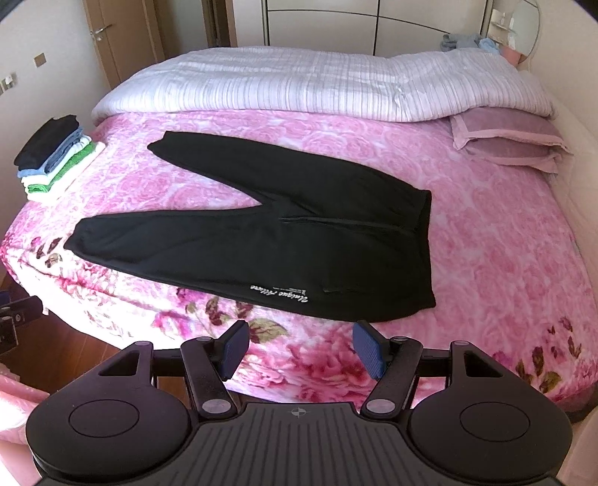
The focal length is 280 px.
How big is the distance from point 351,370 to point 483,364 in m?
0.396

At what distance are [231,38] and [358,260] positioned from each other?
7.985 ft

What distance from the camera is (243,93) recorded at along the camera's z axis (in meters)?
0.878

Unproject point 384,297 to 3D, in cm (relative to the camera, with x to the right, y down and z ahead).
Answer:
(15.7, 7.1, 49.3)

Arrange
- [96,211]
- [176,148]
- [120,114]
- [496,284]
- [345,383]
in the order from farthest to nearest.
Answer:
[120,114] > [176,148] > [96,211] > [496,284] > [345,383]

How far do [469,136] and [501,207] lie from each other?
0.258 m

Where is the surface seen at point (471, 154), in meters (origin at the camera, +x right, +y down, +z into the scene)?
(0.600, -0.364, 0.787)

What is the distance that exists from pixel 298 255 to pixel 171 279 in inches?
10.32

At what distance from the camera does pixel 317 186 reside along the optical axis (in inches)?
26.64

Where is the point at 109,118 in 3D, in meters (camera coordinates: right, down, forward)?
(-0.910, -0.672, 0.985)

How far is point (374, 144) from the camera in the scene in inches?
31.46

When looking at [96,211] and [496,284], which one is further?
[96,211]

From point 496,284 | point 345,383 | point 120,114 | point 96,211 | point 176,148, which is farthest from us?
point 120,114

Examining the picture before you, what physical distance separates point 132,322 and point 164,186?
400 mm

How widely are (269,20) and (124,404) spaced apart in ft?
8.352

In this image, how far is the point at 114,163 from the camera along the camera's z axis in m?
0.792

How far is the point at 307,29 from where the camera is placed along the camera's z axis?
66.18 inches

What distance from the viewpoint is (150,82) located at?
93.2cm

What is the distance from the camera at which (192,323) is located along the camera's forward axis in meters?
0.477

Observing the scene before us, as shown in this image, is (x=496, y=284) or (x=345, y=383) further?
(x=496, y=284)

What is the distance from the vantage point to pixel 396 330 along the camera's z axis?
466mm

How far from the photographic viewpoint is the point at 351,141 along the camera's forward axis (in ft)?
2.650

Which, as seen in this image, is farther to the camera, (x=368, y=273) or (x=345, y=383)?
(x=368, y=273)
